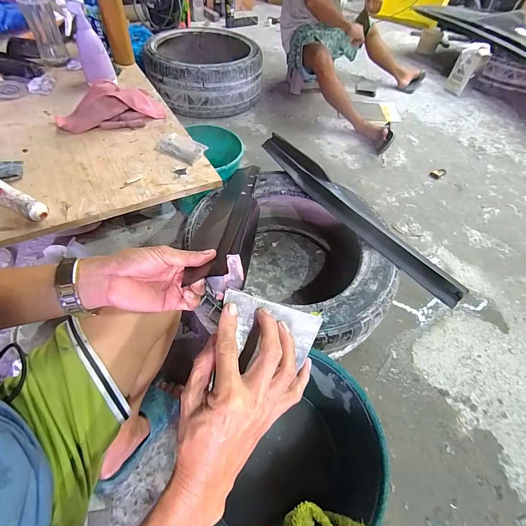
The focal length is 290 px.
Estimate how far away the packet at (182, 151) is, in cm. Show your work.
Edges: (161, 138), (201, 156)
Physical size: about 11.2 cm
Size in pixels = sqrt((201 - 161)^2 + (156 - 138)^2) = 44 px
Distance = focal length * physical size / size in pixels = 290 * 11.2 / 44 = 73.8 cm
